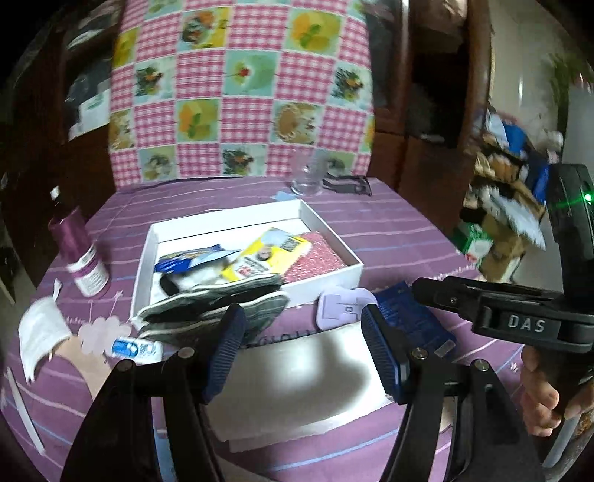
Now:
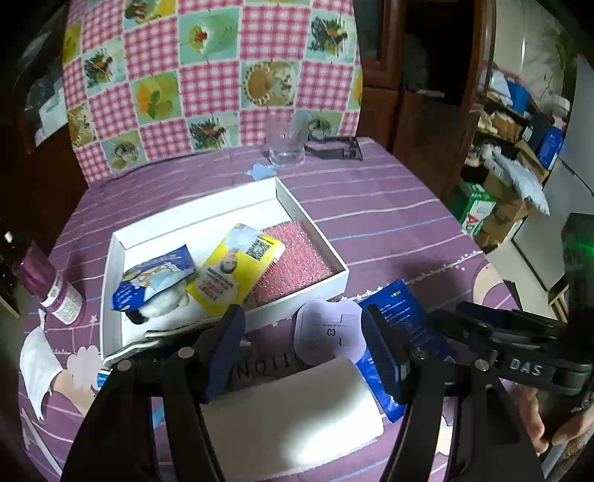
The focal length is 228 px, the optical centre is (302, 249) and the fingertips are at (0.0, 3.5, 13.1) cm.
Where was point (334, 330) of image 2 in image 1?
[351, 308]
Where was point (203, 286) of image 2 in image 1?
[240, 269]
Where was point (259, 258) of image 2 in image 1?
[291, 251]
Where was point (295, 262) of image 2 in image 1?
[318, 258]
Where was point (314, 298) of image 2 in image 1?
[334, 284]
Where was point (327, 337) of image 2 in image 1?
[346, 313]
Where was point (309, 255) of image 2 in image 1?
[330, 255]
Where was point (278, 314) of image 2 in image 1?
[304, 291]
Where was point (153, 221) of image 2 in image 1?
[191, 221]
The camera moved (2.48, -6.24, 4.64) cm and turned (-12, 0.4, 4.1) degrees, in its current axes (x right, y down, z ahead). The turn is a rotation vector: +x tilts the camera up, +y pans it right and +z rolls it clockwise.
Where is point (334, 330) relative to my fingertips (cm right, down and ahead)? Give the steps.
Match in image 1: (351, 308)
Lens distortion: small
With the camera's turn undone = (351, 308) rotated by (12, -0.4, -4.1) degrees = (350, 256)
Disparity in y = 256 − 330 = -74 px
Pixels from centre = 256 − 249 = 7 px
Depth = (focal length × move down − pixels from centre × move ahead) ÷ disparity = (228 × (-6.24) − 7 × 4.64) ÷ (-74) = (-1422.72 − 32.48) ÷ (-74) = -1455.2 ÷ (-74) = 19.7 cm
Right of the camera ≈ 2.9 cm
Down from the camera ≈ 7.4 cm
From the fingertips = (right, down, depth) − fingertips = (2.9, 7.4, 19.7) − (0.0, 3.5, 13.1) = (2.9, 3.9, 6.6) cm
Would closing now pinch that exact spot? no
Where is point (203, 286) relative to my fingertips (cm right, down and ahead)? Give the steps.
Match in image 1: (240, 269)
Lens distortion: small
With the camera's turn undone = (240, 269) rotated by (12, -0.4, -4.1) degrees = (238, 226)
Disparity in y = 226 − 286 = -60 px
Pixels from centre = 226 − 249 = -23 px
Depth = (focal length × move down − pixels from centre × move ahead) ÷ disparity = (228 × (-6.24) − (-23) × 4.64) ÷ (-60) = (-1422.72 − (-106.72)) ÷ (-60) = -1316 ÷ (-60) = 21.9 cm
Right of the camera ≈ -10.2 cm
Down from the camera ≈ 3.9 cm
From the fingertips = (right, down, depth) − fingertips = (-10.2, 3.9, 21.9) − (0.0, 3.5, 13.1) = (-10.2, 0.4, 8.8) cm
Would closing now pinch that exact spot? no
